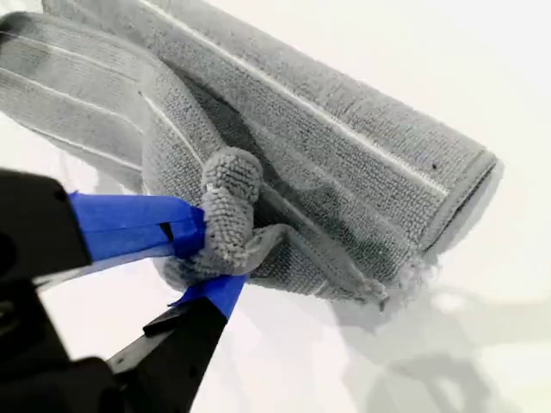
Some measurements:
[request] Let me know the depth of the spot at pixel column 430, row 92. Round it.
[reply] 0.16 m.
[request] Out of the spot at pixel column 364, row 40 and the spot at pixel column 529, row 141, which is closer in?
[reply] The spot at pixel column 529, row 141.
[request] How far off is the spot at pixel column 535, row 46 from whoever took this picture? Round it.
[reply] 0.14 m.
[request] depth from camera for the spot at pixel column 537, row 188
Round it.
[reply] 0.15 m.
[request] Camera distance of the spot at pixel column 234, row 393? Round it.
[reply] 0.23 m.
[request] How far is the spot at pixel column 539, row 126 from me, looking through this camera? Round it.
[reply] 0.15 m.
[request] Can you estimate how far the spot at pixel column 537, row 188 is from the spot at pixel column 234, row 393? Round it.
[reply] 0.19 m.
